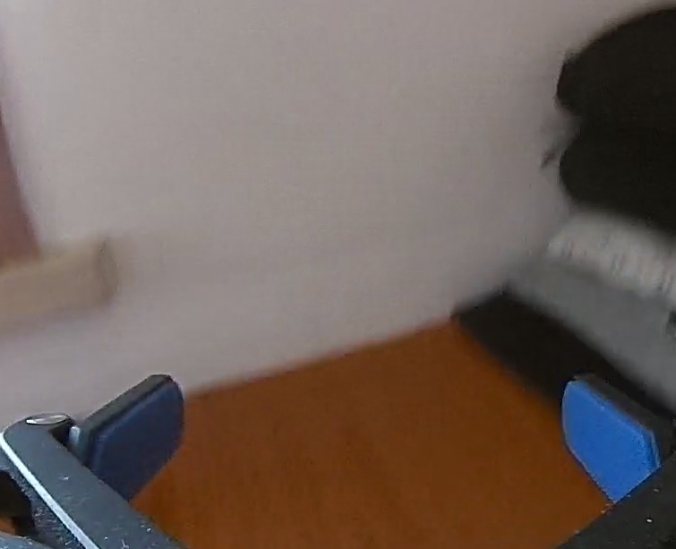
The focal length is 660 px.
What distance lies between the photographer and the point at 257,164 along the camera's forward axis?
1.324ft

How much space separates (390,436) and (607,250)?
0.580ft

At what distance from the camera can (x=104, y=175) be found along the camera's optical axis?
38.5 cm

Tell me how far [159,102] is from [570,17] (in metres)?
0.274

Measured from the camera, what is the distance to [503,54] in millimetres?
414

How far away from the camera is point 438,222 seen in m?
0.452

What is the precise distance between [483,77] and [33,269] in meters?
0.312

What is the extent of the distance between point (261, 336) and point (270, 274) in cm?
4.6

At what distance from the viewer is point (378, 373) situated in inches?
18.16

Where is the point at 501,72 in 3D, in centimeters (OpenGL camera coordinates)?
(10.7, 13.2, -41.9)

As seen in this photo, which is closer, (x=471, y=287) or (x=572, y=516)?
(x=572, y=516)

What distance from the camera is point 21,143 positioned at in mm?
371

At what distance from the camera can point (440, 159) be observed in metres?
0.434

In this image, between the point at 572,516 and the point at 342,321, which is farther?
the point at 342,321

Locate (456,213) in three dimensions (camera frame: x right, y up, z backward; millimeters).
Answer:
(80, 41, -453)

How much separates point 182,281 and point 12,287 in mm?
111

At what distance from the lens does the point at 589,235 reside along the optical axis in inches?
16.47

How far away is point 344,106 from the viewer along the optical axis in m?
0.402

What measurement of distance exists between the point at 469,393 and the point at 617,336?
0.102m

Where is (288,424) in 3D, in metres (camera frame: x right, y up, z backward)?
(-0.032, -0.098, -0.430)

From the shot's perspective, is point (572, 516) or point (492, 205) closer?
point (572, 516)
